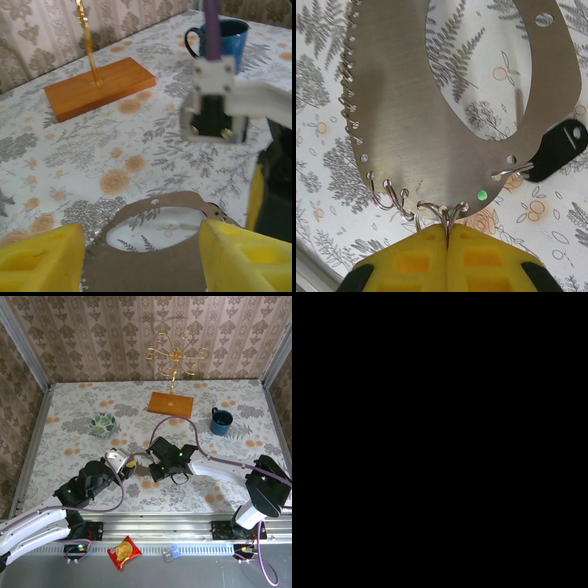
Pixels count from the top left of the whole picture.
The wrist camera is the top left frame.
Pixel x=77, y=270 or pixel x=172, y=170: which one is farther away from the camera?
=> pixel x=172, y=170
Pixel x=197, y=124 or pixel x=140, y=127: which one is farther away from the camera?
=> pixel x=140, y=127
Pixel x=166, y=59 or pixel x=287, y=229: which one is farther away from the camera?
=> pixel x=166, y=59
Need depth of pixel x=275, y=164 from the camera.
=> 14.0 cm
